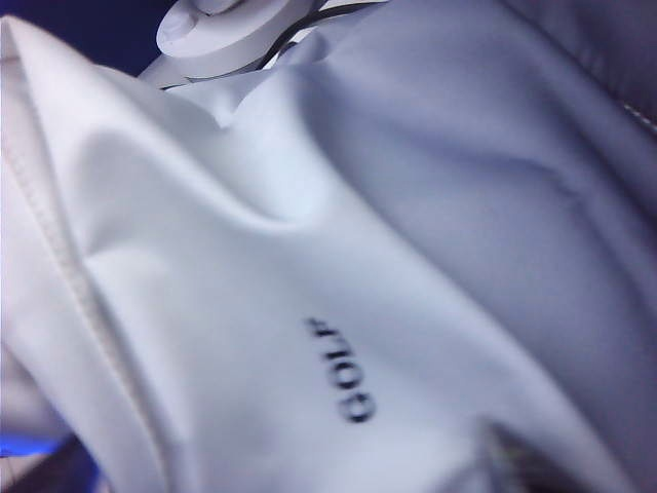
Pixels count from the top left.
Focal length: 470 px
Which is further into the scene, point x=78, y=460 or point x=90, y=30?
Point x=90, y=30 is deeper.
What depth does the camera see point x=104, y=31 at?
Somewhere near 24.2 in.
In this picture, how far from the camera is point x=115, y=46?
Estimated at 24.9 in.
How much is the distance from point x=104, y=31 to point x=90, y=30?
0.7 in or so.
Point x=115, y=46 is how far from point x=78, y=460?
My estimate is 26.7 in.
